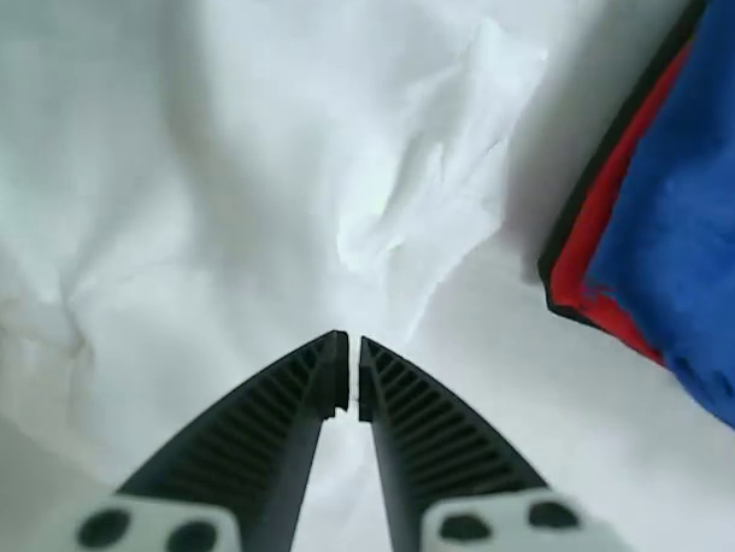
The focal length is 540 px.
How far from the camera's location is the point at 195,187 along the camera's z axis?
19.2 centimetres

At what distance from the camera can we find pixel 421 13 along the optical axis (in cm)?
18.4

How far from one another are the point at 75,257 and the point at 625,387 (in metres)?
0.208

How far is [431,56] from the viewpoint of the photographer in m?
0.186

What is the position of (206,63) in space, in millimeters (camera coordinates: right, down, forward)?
(-54, -72, 186)

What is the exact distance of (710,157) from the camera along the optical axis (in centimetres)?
14.1

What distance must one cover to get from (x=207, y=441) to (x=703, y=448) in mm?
201

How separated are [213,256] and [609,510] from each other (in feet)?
0.597

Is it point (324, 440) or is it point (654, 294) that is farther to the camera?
point (324, 440)

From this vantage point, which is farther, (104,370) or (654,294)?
(104,370)

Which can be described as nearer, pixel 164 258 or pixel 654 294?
pixel 654 294

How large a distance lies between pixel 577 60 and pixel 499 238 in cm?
6.6

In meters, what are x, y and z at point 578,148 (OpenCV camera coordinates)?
(0.075, -0.045, 0.191)

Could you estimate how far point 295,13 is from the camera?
0.602 feet

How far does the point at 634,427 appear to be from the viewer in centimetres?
20.9

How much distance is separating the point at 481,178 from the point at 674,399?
11.4 cm

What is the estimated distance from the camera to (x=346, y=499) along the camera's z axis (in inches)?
8.36

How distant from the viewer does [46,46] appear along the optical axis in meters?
0.184

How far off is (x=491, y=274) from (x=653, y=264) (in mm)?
68

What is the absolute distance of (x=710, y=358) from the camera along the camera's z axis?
128 millimetres

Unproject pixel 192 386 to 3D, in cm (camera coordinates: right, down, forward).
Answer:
(-6.5, 4.1, 20.4)
